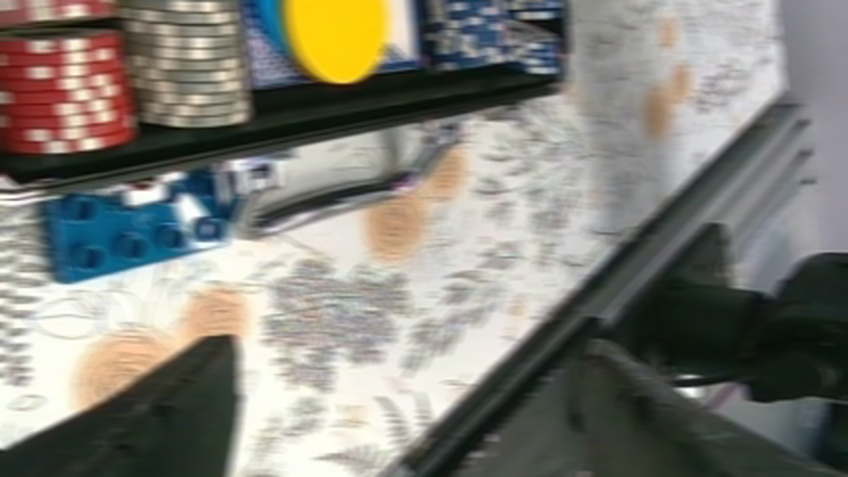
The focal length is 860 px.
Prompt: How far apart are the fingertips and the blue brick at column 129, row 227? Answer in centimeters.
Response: ~17.1 centimeters.

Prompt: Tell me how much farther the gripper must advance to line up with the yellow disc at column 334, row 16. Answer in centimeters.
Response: ~18.2 centimeters.

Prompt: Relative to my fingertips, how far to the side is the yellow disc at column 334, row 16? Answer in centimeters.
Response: Left 2.7 centimeters.

